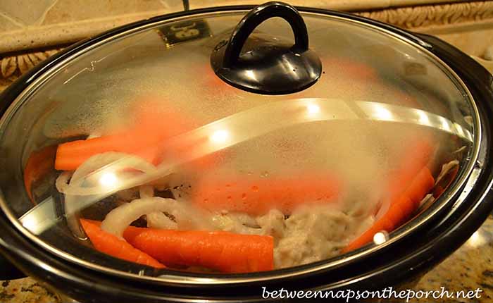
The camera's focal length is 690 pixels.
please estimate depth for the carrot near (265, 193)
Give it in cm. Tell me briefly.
Depth: 42.9 cm.
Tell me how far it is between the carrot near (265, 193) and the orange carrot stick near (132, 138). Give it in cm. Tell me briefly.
approx 9.5 cm
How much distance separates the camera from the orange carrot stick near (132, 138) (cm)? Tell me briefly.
Looks like 45.3 cm.
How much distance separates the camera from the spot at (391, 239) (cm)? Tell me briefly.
Close to 37.6 cm.
